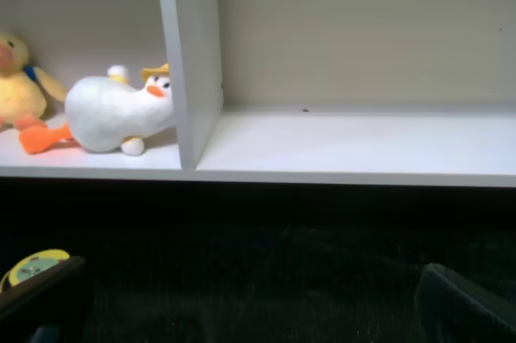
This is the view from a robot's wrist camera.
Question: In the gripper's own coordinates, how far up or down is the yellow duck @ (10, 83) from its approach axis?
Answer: down: 1.4 inches

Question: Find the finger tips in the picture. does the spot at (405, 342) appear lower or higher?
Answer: lower

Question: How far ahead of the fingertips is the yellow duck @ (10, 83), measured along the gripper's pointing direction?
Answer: approximately 12.5 inches

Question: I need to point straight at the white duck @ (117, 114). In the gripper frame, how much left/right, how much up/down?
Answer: left: 5.4 inches / down: 1.7 inches

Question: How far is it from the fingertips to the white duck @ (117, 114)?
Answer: approximately 11.0 inches

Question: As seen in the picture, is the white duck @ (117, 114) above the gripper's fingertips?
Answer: yes

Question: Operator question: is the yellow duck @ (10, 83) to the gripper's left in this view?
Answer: yes

